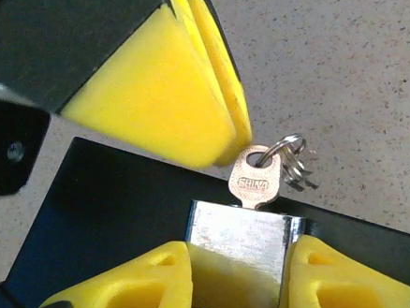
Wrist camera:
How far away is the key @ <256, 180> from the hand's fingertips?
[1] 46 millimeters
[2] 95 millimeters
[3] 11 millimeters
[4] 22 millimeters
4
